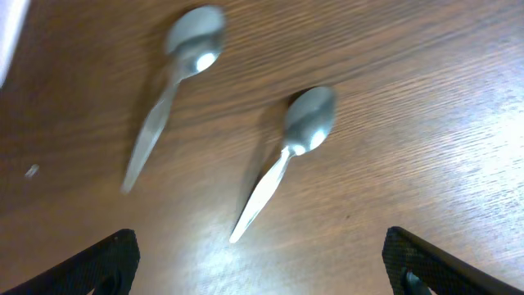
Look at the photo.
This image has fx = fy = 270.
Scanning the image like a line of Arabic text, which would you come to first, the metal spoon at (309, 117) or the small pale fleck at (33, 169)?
the metal spoon
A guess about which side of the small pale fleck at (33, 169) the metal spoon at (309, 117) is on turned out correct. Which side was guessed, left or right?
right
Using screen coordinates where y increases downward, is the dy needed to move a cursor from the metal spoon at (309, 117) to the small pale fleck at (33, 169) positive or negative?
positive
